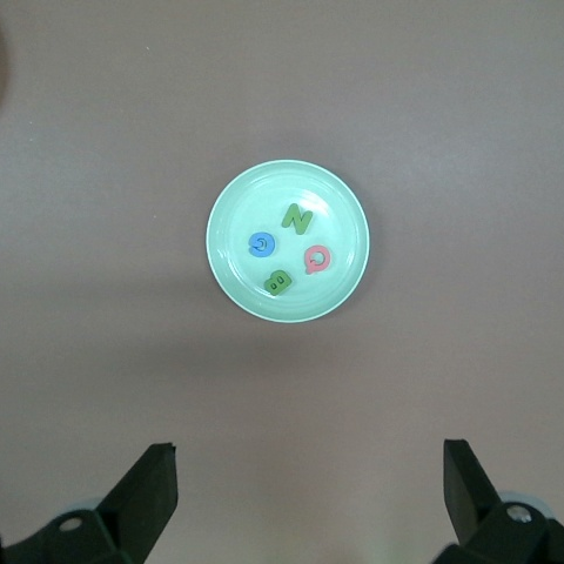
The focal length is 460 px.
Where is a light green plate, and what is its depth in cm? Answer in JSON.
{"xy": [288, 228], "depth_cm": 57.1}
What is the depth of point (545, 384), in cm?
60.7
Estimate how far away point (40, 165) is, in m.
0.56
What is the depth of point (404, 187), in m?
0.57
